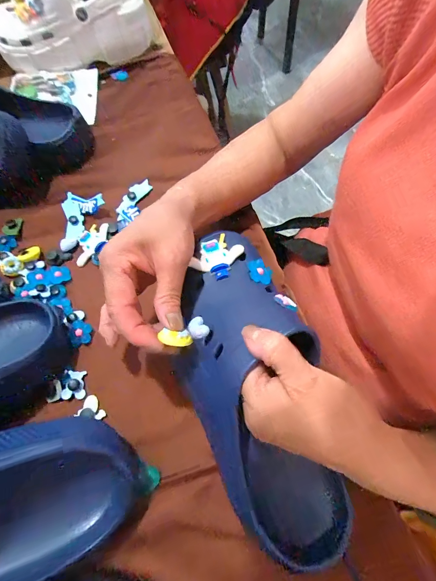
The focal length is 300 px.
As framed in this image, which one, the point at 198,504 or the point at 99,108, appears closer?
the point at 198,504

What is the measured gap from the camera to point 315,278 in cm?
33.2

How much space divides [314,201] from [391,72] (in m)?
0.958

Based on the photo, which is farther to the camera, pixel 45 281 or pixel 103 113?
pixel 103 113

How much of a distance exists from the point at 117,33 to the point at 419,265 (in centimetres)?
56.5

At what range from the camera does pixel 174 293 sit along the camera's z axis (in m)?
0.221

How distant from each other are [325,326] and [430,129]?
0.639ft

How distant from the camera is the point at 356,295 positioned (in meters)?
0.274

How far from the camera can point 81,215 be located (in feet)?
1.217

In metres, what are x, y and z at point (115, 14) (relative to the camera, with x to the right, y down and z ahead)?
(-0.156, -0.423, 0.445)

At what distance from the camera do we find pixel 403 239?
212 millimetres

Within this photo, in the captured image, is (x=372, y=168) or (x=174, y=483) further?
(x=174, y=483)

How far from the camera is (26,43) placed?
45.4 centimetres

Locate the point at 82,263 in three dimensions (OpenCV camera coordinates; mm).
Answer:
(-157, -32, 349)

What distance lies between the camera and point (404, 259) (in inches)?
8.37

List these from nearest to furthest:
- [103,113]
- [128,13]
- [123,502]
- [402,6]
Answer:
[402,6] < [123,502] < [128,13] < [103,113]

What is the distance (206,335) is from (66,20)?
538 millimetres

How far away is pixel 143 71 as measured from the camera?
0.479 m

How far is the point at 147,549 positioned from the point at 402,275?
0.282 meters

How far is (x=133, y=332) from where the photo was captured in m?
0.203

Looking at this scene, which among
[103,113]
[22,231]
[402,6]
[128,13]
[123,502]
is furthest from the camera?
[103,113]

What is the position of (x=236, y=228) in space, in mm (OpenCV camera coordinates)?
(22, -73, 350)

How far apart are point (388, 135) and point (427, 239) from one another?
79 mm
